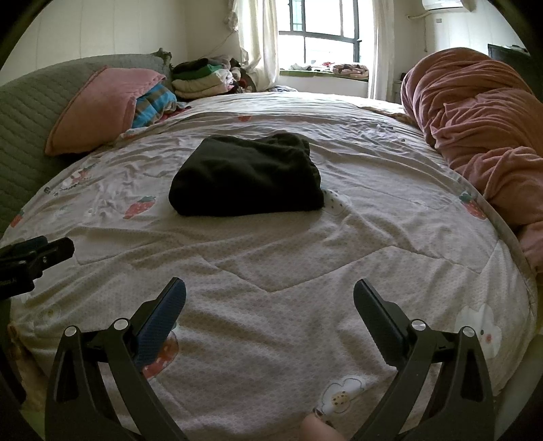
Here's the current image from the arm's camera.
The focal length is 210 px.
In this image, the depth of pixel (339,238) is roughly 209 millimetres.
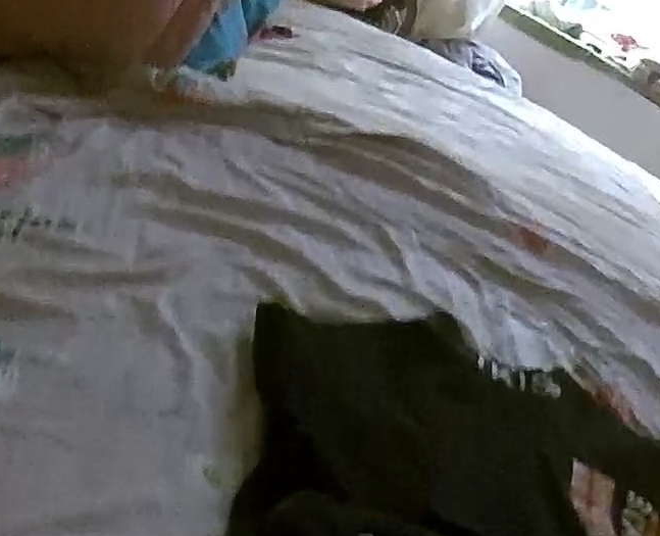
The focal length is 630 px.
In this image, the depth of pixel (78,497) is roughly 260 millimetres.
